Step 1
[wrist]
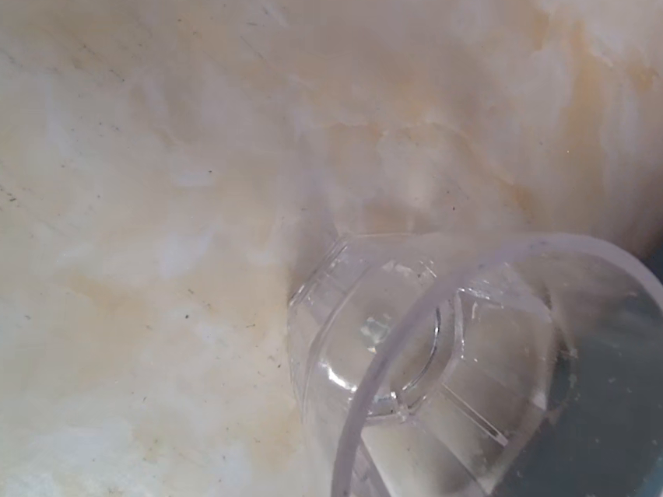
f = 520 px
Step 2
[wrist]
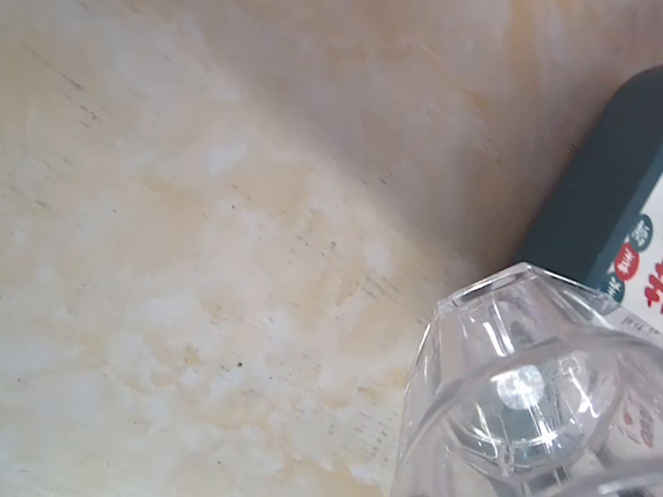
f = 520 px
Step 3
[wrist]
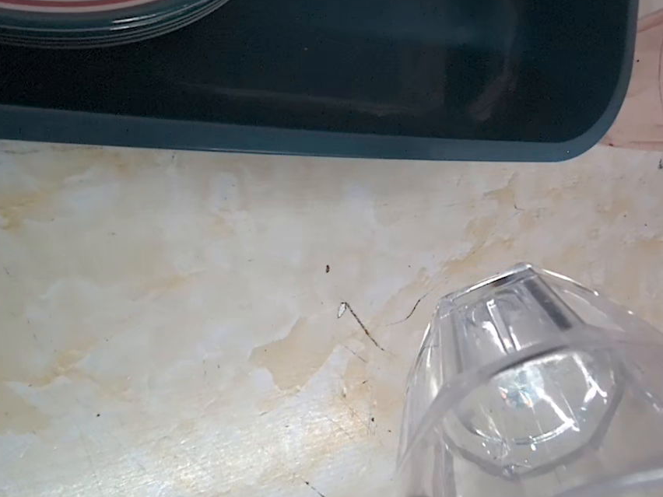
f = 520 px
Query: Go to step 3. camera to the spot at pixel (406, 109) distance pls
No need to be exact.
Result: 26cm
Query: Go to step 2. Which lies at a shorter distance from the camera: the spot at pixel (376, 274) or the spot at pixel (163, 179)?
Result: The spot at pixel (163, 179)
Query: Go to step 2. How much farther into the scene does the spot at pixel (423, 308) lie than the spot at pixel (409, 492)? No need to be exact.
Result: 16cm
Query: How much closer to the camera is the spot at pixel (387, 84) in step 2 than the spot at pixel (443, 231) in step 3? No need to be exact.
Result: 6cm
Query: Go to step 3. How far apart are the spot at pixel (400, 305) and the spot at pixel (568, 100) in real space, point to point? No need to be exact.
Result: 13cm
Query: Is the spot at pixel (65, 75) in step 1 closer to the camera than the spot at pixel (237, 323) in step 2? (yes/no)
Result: Yes
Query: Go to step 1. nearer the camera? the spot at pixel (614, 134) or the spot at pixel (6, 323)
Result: The spot at pixel (6, 323)
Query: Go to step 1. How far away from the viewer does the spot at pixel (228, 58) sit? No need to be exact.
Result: 16cm
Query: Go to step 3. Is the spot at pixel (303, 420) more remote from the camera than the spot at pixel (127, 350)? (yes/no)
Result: Yes
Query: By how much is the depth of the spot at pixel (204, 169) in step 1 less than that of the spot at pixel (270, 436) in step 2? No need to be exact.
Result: 6cm
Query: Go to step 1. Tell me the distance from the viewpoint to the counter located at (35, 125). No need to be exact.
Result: 15cm
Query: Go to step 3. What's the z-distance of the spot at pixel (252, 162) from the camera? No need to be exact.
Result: 24cm
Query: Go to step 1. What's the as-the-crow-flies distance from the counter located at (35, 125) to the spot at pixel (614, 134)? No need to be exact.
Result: 20cm
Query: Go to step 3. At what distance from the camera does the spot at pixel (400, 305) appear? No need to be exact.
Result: 27cm
